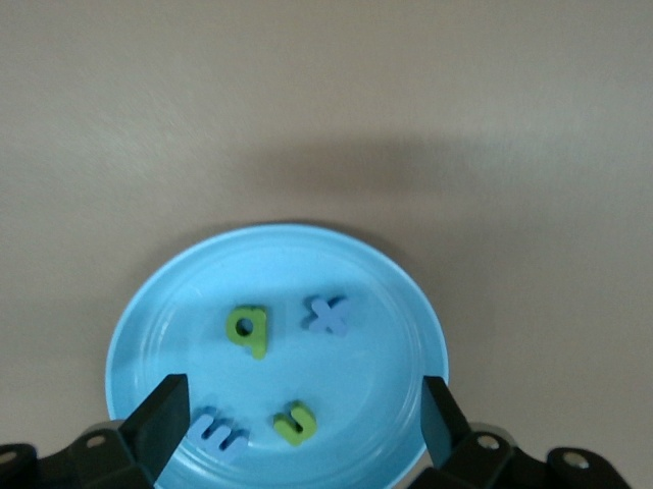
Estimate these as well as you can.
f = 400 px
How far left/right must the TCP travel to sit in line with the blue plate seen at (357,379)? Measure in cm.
right 3 centimeters
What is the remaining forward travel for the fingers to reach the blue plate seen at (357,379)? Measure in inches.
around 4 inches
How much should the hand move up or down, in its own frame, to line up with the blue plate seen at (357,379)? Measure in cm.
down 3 centimeters
